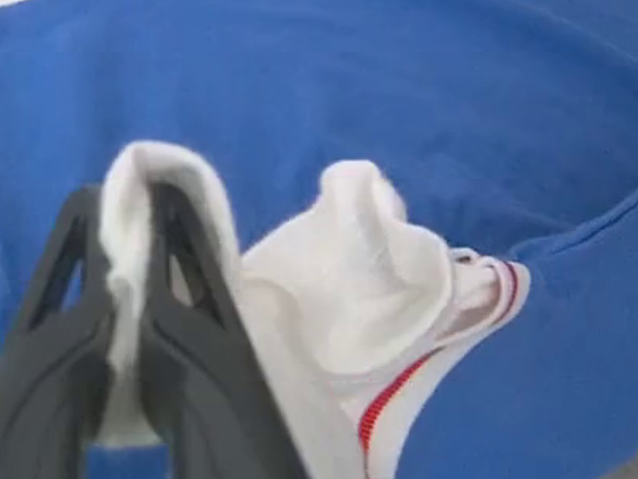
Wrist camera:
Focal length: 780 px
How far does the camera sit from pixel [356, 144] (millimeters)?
291 millimeters

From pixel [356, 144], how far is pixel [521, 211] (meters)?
0.061 meters

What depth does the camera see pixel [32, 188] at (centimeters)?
24.0 centimeters

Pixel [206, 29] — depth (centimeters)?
30.4 centimeters

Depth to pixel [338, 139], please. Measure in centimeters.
28.9 centimeters

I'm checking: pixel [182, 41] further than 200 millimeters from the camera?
yes

